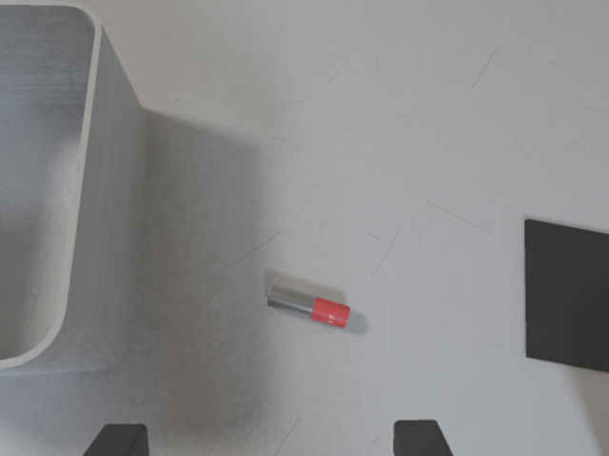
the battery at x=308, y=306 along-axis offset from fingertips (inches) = 5.6
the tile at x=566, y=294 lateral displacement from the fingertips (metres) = right 0.183
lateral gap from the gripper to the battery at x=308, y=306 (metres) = right 0.011
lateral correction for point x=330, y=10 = right
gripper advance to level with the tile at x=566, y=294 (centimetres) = 16.9
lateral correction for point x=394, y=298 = right
